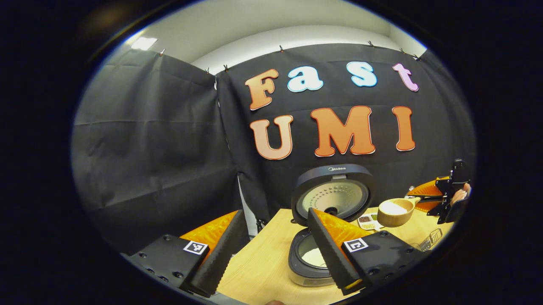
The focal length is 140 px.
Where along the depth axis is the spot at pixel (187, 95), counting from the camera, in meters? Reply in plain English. From where the picture was taken, the spot at pixel (187, 95) is about 0.733 meters away.
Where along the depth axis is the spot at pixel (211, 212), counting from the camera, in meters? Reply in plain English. From where the picture was taken, the spot at pixel (211, 212) is about 0.759 meters away.
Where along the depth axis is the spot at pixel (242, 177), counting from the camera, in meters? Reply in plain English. From where the picture was taken, the spot at pixel (242, 177) is about 1.100 meters away.
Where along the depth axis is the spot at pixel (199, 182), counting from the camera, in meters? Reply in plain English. From where the picture was taken, the spot at pixel (199, 182) is about 0.725 meters away.
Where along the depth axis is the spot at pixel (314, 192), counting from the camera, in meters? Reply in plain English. From where the picture was taken, the spot at pixel (314, 192) is about 0.311 meters away.
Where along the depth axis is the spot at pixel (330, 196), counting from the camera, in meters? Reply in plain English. From where the picture was taken, the spot at pixel (330, 196) is about 0.316 meters away.
